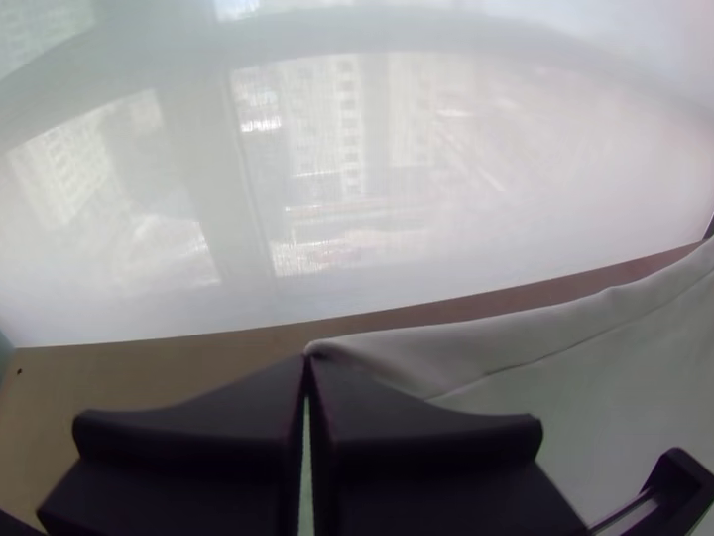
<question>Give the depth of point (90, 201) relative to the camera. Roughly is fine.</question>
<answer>Approx. 13 in</answer>
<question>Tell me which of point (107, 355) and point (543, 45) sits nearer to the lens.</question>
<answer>Point (107, 355)</answer>
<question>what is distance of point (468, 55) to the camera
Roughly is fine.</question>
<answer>Approx. 13 in</answer>
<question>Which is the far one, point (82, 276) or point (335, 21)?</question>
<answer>Point (82, 276)</answer>
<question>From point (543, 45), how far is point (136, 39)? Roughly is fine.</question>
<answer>Approx. 18 in</answer>
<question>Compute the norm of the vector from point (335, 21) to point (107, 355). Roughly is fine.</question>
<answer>Approx. 14 in</answer>
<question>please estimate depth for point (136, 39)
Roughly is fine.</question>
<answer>Approx. 9 in</answer>
